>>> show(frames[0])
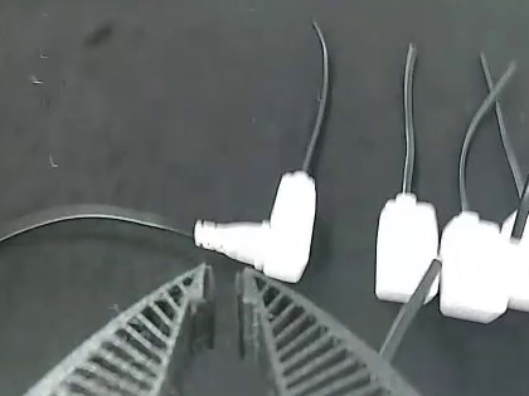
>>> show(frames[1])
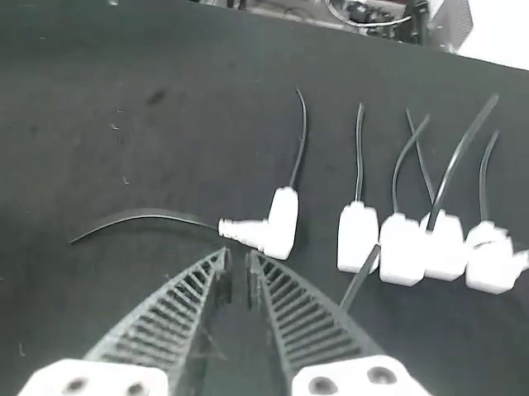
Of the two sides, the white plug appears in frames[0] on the right.
